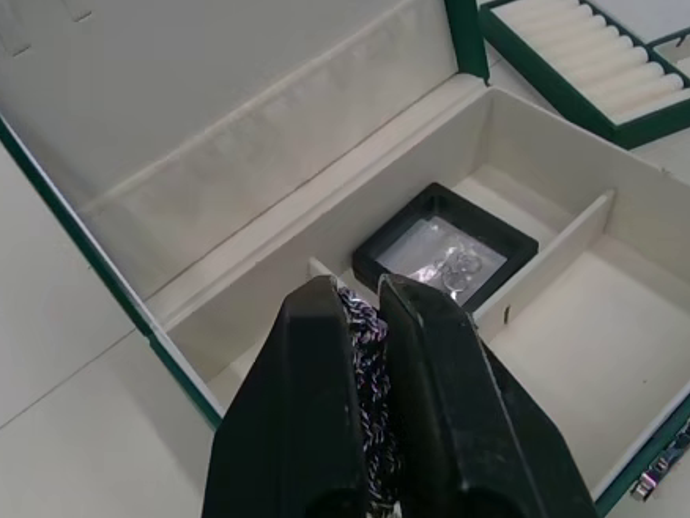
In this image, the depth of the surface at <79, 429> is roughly 0.318 m.
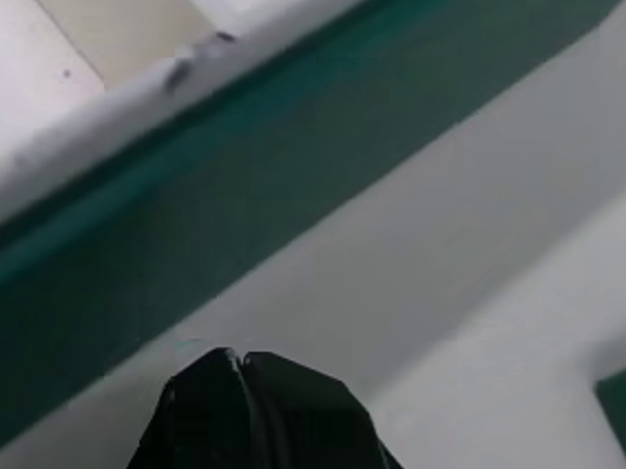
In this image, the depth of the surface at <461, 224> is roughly 0.138 m.
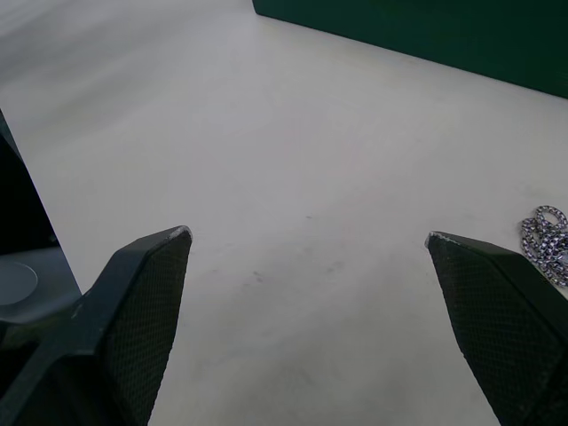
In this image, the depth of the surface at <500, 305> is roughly 0.069 m.
